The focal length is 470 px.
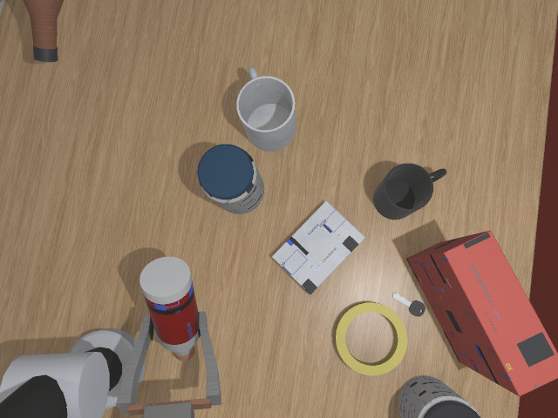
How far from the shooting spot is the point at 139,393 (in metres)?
0.719

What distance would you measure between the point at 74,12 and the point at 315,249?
1.893 ft

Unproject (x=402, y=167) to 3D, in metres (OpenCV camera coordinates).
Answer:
(0.170, -0.057, 0.652)

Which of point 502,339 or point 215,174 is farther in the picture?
point 215,174

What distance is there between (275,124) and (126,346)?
407mm

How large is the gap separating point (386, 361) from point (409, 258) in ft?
0.504

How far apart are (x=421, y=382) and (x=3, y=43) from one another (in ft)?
2.847

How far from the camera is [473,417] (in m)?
0.556

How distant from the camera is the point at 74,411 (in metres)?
0.531

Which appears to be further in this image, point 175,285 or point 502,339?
point 175,285

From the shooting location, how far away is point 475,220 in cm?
72.5

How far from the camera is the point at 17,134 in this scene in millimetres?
787

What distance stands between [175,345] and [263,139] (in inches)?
12.29

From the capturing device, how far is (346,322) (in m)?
0.692

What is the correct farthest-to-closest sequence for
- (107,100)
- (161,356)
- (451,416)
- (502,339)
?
(107,100) > (161,356) > (451,416) > (502,339)

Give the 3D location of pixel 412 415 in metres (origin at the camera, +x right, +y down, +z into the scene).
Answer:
(0.170, 0.263, 0.600)

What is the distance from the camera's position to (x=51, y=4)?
60.8 centimetres

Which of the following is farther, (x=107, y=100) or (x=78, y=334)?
(x=107, y=100)

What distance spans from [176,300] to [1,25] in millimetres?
611

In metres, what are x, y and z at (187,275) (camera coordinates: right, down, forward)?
(-0.111, 0.081, 0.571)

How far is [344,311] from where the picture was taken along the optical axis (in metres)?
0.718

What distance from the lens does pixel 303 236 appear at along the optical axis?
2.346 ft

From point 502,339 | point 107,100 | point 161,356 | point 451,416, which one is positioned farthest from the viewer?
point 107,100
